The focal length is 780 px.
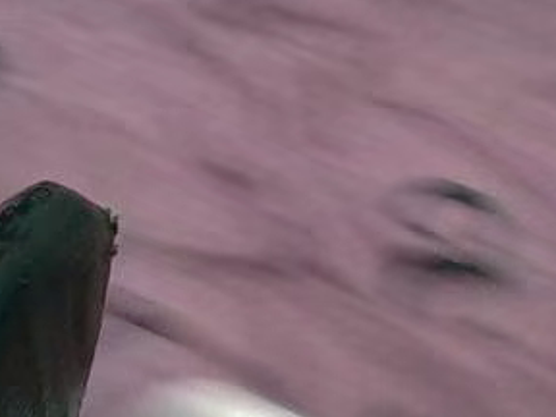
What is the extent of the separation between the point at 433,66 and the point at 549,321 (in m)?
0.194

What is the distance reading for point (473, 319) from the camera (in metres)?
0.305

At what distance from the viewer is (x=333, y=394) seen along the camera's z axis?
0.276m

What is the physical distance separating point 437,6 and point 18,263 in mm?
469

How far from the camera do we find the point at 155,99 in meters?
0.410

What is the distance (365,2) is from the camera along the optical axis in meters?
0.510

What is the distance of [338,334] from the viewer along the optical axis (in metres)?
0.299

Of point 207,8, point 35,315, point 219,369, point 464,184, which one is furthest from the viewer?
point 207,8

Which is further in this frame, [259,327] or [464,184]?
[464,184]

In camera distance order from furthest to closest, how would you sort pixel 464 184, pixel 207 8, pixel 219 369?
pixel 207 8, pixel 464 184, pixel 219 369

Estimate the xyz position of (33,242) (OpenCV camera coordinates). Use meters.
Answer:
(-0.025, 0.003, 0.081)

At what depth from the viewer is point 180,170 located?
369 mm

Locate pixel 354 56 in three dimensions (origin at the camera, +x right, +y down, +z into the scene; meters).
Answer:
(0.045, -0.088, 0.460)

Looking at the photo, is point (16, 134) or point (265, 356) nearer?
point (265, 356)

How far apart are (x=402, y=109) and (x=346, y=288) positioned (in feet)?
0.448

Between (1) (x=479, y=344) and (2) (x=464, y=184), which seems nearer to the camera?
(1) (x=479, y=344)

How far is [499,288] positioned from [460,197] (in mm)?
58

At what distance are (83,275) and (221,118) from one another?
31.3 centimetres

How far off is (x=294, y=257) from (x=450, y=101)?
0.150 m

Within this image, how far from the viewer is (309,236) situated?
33.8 centimetres

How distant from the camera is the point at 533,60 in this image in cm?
45.3

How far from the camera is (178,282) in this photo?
31.5 cm

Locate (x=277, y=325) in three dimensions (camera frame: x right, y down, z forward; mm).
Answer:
(0, 44, 301)
